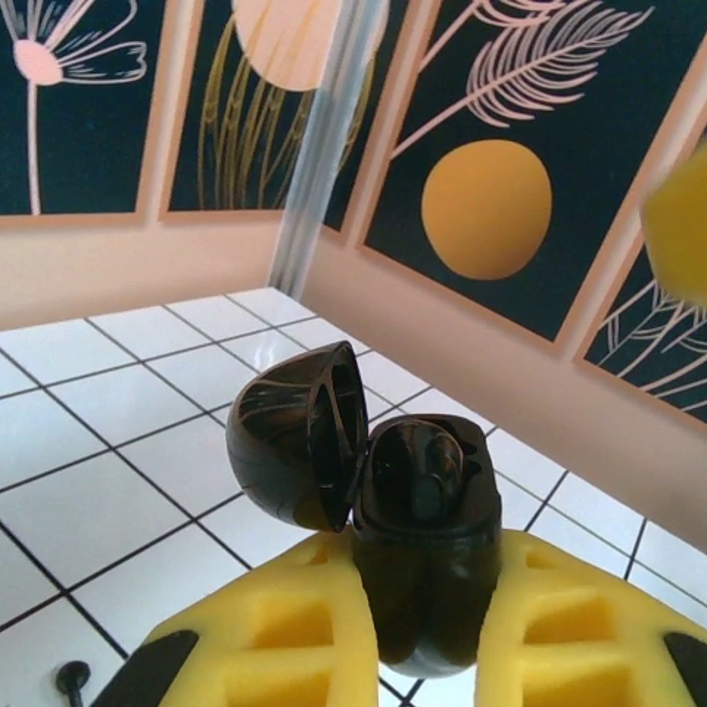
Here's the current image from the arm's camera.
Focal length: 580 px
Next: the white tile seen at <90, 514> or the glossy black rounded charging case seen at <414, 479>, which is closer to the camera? the glossy black rounded charging case
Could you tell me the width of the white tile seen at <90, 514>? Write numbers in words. nine centimetres
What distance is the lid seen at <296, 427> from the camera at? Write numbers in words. seven centimetres
